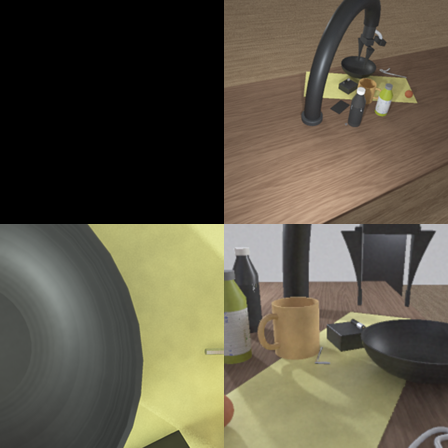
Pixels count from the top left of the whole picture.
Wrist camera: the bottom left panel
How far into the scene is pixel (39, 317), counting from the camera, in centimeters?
19.7cm.
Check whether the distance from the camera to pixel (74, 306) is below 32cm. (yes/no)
Yes.
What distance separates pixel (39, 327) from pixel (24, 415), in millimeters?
56mm.
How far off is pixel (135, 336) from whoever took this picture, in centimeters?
15.4cm.
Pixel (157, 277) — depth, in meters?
0.205m.
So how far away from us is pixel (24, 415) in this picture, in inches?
8.2in.
